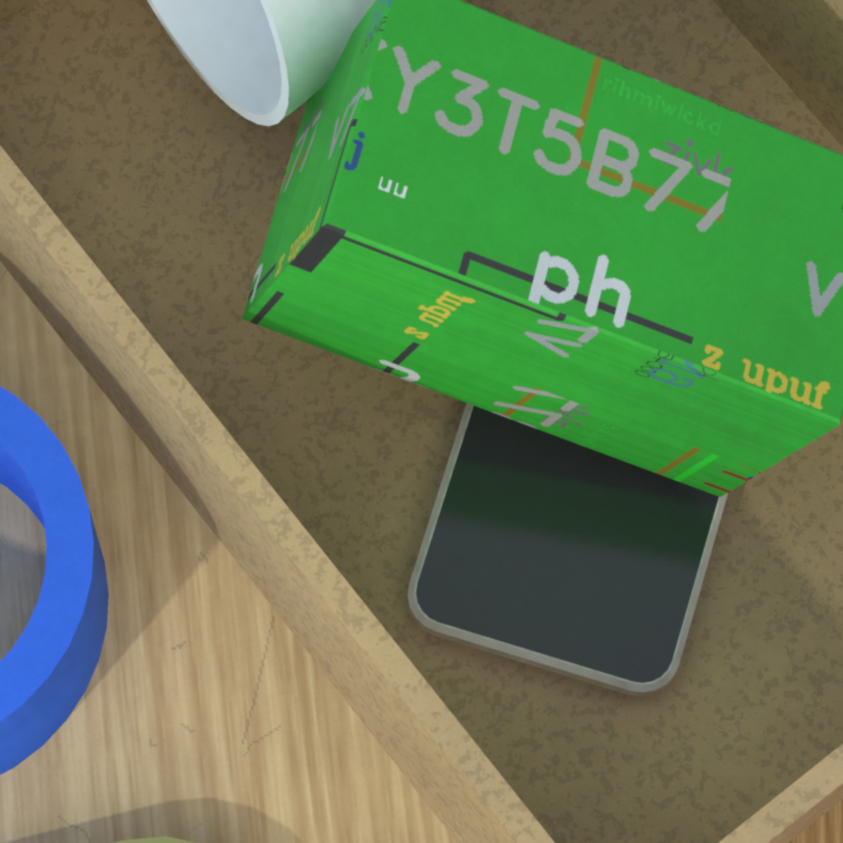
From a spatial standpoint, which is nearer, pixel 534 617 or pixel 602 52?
pixel 534 617

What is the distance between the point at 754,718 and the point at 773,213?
5.12 inches

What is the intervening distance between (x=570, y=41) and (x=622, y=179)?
12.1 centimetres

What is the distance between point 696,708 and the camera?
720mm

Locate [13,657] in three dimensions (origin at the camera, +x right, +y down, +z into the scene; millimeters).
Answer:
(-94, 54, 673)

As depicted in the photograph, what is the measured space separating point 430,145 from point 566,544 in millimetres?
123

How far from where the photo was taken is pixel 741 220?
669mm

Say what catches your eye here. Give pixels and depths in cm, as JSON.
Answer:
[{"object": "box", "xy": [562, 245], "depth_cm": 65.2}]

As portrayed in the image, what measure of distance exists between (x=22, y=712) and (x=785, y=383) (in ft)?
0.627

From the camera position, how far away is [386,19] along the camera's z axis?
25.74 inches

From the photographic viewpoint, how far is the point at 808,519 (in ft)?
2.413

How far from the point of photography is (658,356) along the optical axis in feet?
2.146

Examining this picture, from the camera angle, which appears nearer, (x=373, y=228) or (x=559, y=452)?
(x=373, y=228)

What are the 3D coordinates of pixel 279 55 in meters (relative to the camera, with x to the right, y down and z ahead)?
(-0.033, -0.085, 0.676)

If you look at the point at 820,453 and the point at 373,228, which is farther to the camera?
the point at 820,453

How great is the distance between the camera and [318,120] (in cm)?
69.1

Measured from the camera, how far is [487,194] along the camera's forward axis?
0.650 metres

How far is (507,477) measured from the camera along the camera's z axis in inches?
28.67
